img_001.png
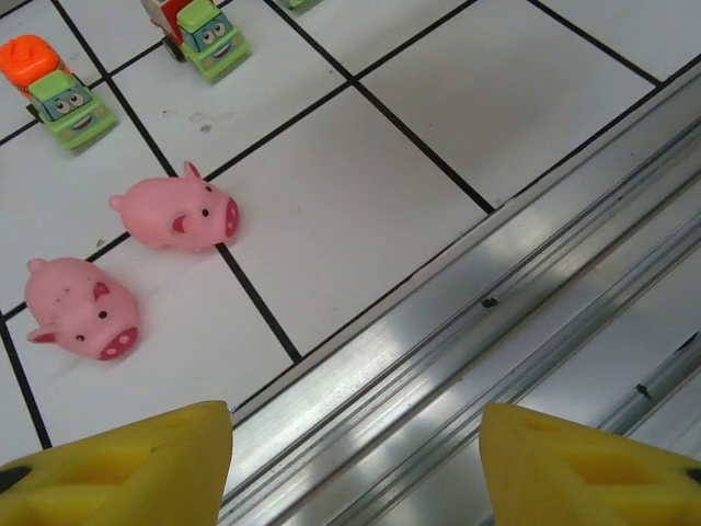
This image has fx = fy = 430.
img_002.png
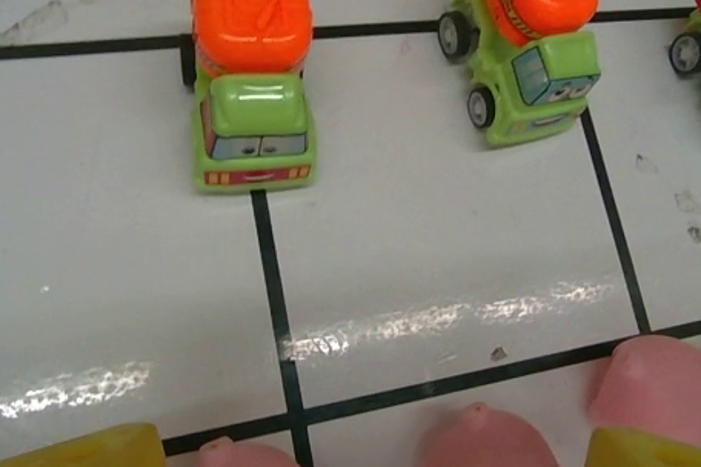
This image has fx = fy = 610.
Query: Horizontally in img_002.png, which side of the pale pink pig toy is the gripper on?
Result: left
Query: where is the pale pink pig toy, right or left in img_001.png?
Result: left
